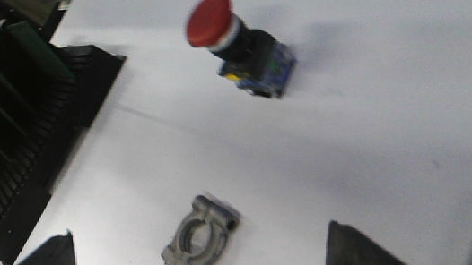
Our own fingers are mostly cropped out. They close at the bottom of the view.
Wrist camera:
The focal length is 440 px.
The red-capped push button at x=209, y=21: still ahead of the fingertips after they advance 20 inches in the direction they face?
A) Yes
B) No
B
